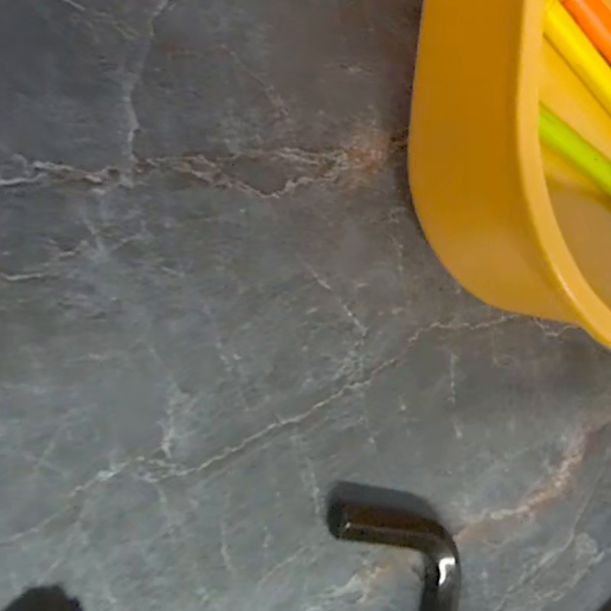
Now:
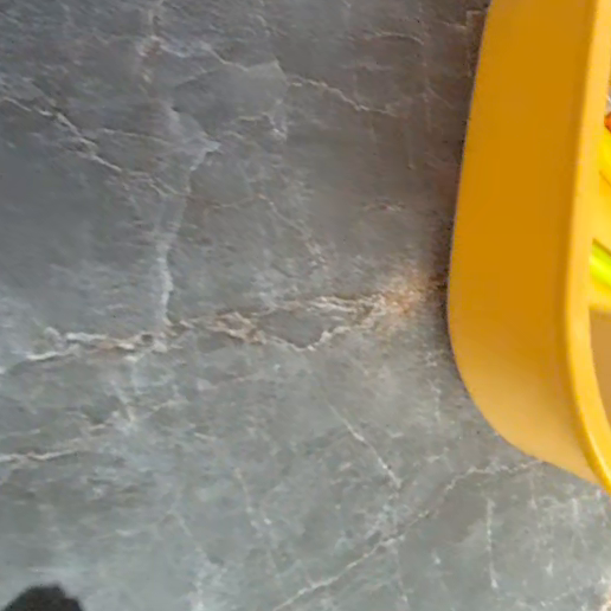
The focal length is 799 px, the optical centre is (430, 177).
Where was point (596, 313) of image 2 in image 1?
[553, 184]
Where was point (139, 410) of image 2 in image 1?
[107, 240]
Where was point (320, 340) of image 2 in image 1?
[284, 189]
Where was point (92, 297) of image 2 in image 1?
[58, 129]
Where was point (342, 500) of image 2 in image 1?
[309, 342]
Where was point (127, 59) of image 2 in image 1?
out of view
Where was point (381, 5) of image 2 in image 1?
out of view
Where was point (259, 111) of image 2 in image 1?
out of view
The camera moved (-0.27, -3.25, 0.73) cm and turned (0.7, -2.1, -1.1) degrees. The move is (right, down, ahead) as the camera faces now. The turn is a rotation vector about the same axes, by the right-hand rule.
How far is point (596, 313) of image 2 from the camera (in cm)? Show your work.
In image 1: (553, 184)
Lens distortion: small, but non-square pixels can throw off triangulation
Depth by eye ~ 24.3 cm
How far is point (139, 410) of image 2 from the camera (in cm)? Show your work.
In image 1: (107, 240)
Lens distortion: small, but non-square pixels can throw off triangulation
Depth by eye ~ 17.1 cm
